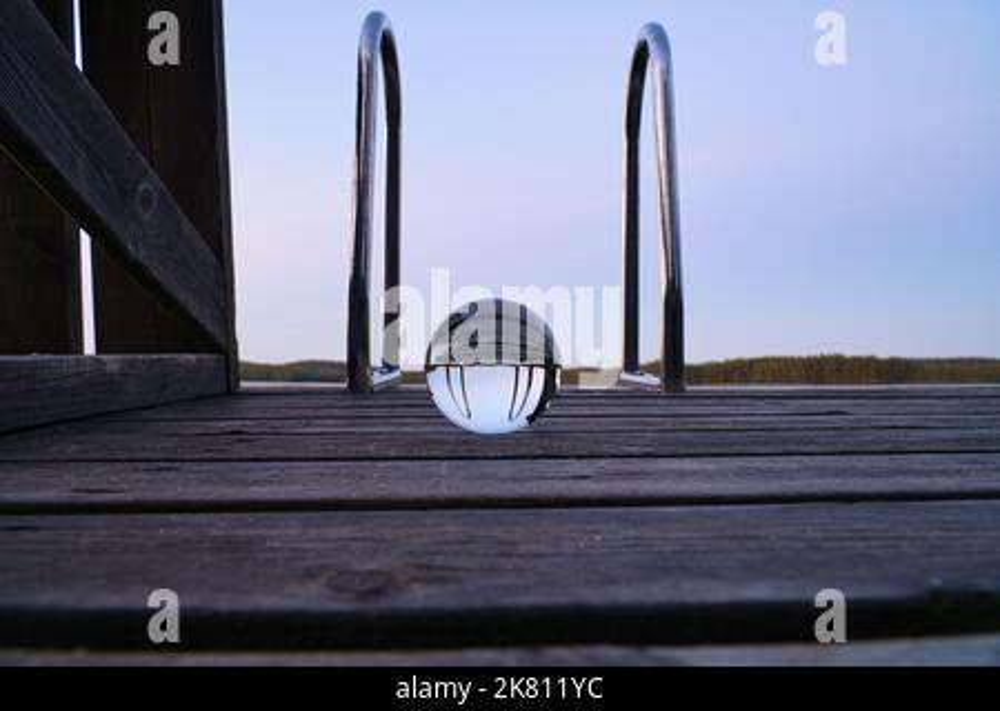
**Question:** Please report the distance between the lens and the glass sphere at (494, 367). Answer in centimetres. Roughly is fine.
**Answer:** approximately 67 centimetres

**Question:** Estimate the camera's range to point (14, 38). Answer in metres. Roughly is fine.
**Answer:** approximately 0.65 metres

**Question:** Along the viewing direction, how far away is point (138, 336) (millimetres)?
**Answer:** approximately 1000 millimetres

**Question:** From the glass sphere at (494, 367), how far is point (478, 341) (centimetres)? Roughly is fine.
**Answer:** approximately 2 centimetres

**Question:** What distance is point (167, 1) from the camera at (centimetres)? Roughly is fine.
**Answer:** approximately 99 centimetres

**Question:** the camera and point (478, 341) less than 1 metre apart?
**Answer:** yes

